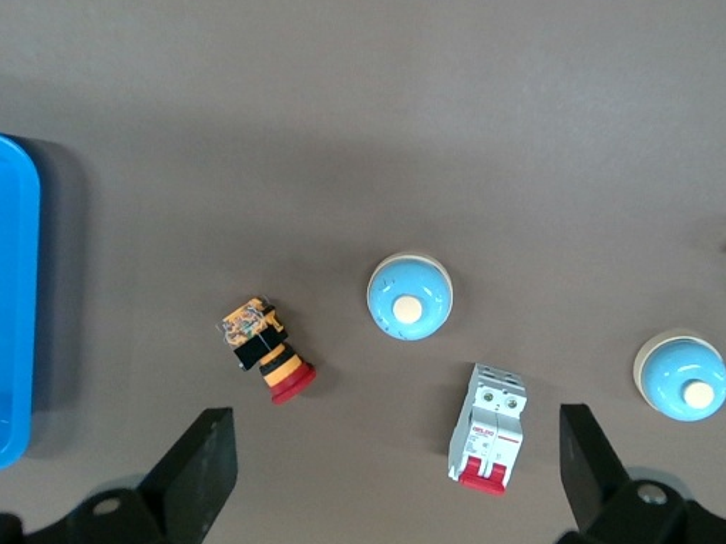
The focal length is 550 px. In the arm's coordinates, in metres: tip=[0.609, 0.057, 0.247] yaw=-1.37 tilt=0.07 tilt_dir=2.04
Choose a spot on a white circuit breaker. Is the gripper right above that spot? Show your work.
White circuit breaker: pixel (484, 443)
Spot straight below the gripper: (438, 248)
Offset right in the picture ≈ 0.033 m
Offset up in the picture ≈ -0.121 m
Picture right, in the arm's axes = (cos(yaw), sin(yaw)) = (cos(-1.37), sin(-1.37)) = (0.199, -0.980)
Picture up, in the arm's axes = (-sin(yaw), cos(yaw)) = (0.980, 0.199)
Move = offset right · picture right + offset up · picture up = 0.033 · (0.199, -0.980) + (-0.121) · (0.980, 0.199) = (-0.112, -0.056) m
Target = tip + move = (0.609, 0.057) + (-0.112, -0.056) = (0.497, 0.001) m
Distance to move = √((-0.112)² + (-0.056)²) = 0.125 m
Lined up (within 0.02 m)? 0.125 ≥ 0.02, so no
